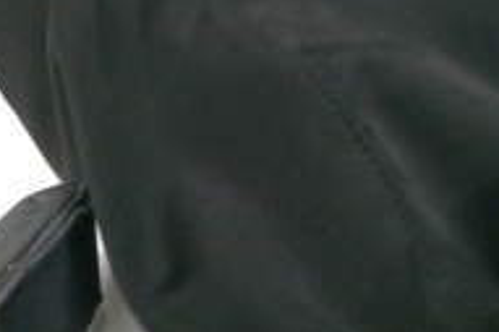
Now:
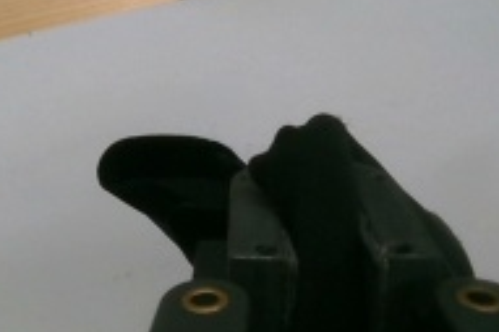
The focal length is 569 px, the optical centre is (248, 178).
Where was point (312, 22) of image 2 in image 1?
out of view
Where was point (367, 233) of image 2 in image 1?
on the gripper
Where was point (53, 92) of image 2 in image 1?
out of view
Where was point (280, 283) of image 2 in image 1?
on the gripper
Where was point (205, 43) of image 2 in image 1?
out of view
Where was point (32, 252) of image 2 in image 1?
out of view
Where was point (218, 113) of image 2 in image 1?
out of view
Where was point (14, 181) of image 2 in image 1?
out of view
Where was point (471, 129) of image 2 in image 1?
out of view
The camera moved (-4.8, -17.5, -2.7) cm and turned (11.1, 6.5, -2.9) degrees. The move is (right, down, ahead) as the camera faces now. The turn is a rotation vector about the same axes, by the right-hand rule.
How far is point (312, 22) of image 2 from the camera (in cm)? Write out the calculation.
Same point in image 1: out of view, so can't triangulate
Depth ~ 40.4 cm
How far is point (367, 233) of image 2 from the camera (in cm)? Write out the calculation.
Same point in image 1: it moves with the camera, so can't triangulate
Depth ~ 8.7 cm
